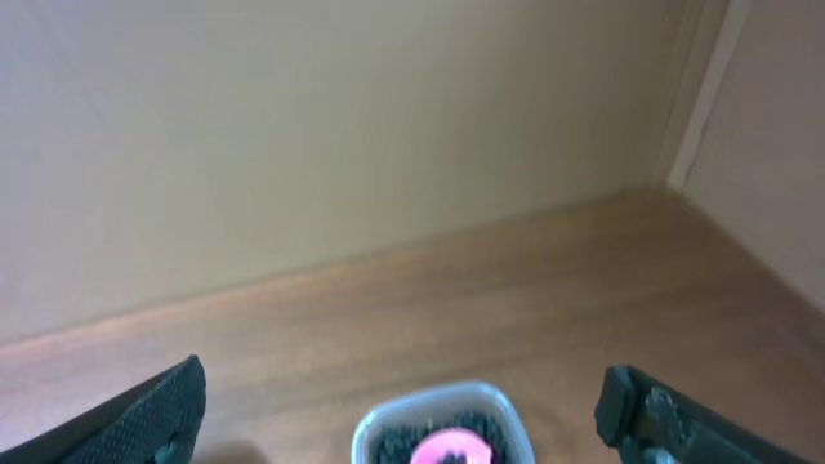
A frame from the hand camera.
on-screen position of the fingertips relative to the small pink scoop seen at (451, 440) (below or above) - Above.
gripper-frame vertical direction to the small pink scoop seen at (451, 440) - Down.
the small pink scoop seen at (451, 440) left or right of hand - Right.
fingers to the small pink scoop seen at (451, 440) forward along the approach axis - 22 cm.
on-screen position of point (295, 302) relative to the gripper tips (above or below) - Above.
